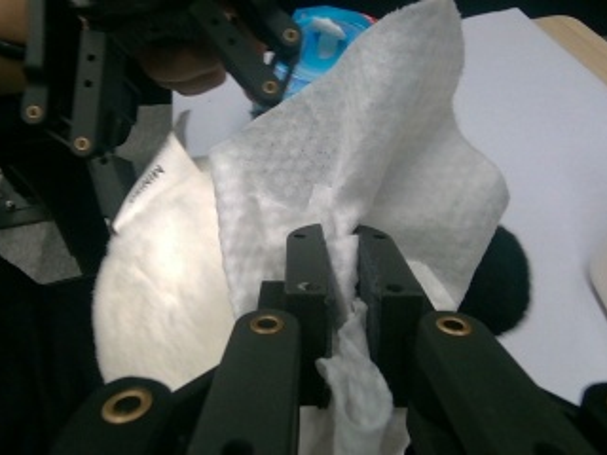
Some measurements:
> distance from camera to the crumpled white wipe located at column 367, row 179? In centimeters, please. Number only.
11.8
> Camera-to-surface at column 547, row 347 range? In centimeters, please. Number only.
29.9
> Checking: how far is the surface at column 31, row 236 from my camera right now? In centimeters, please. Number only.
128.1
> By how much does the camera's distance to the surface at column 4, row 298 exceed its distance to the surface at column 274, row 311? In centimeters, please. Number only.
31.4
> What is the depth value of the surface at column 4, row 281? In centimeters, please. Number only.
40.3
